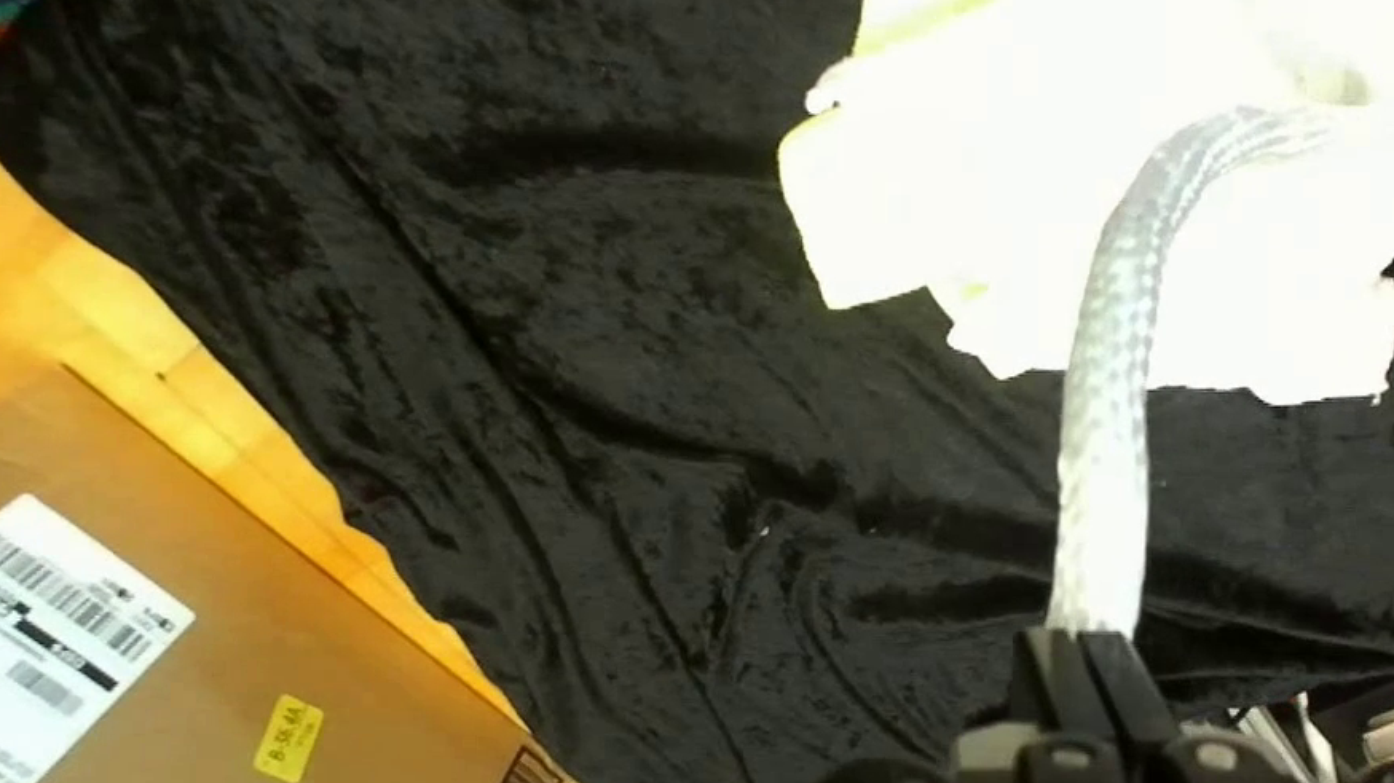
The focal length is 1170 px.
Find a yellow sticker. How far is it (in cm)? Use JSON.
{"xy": [295, 720], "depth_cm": 65.3}
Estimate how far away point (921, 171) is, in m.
0.416
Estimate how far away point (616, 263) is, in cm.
55.0
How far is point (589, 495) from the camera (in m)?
0.631
